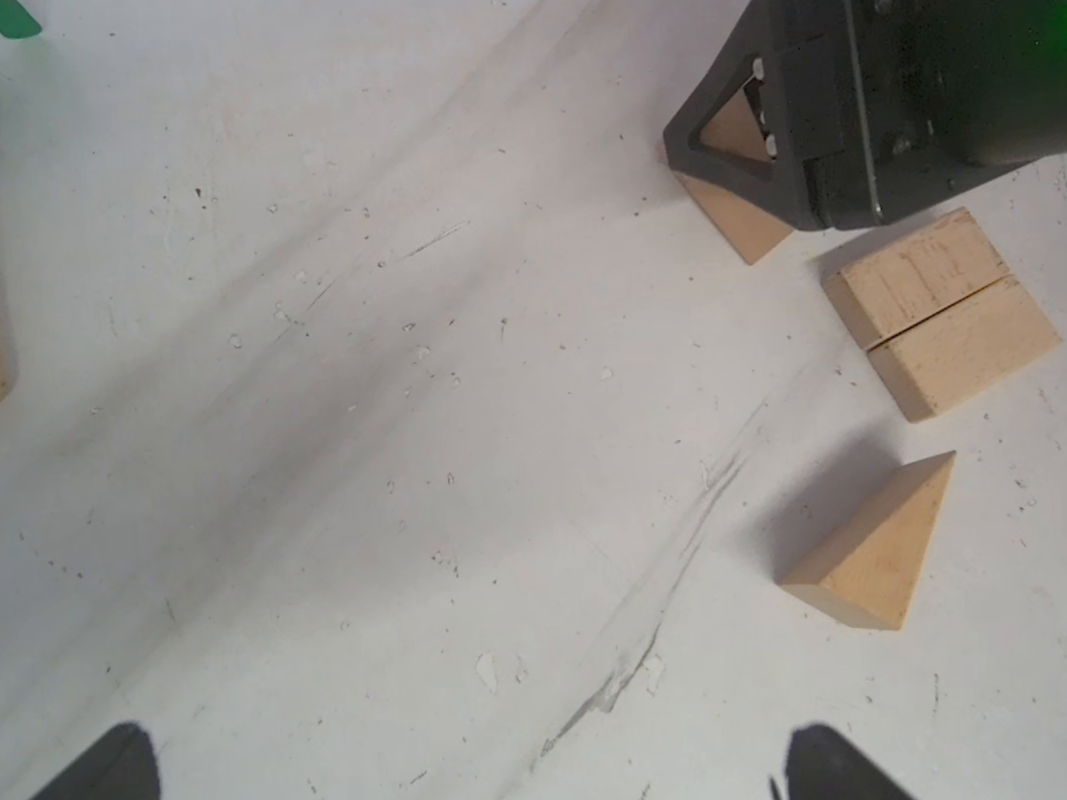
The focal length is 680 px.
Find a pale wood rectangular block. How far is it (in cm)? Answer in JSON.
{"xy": [902, 283], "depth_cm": 25.2}
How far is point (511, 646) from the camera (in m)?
0.228
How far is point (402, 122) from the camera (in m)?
0.282
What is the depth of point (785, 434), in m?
0.250
